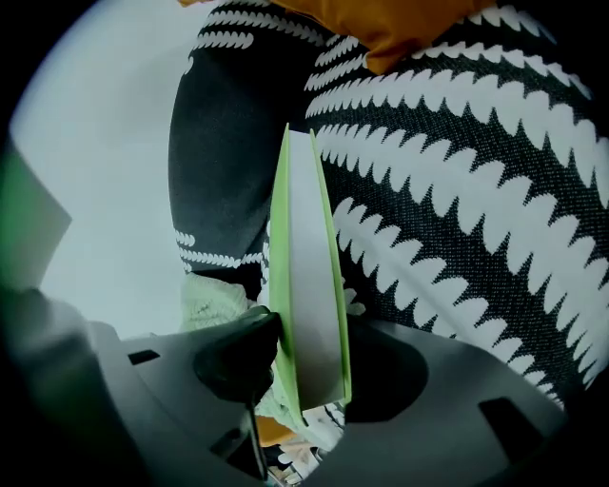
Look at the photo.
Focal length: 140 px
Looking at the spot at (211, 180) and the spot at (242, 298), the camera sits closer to the spot at (211, 180).
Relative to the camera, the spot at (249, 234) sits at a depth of 41.2 centimeters.
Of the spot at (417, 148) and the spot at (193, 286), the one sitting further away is the spot at (193, 286).
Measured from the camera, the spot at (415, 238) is 7.7 centimeters away.
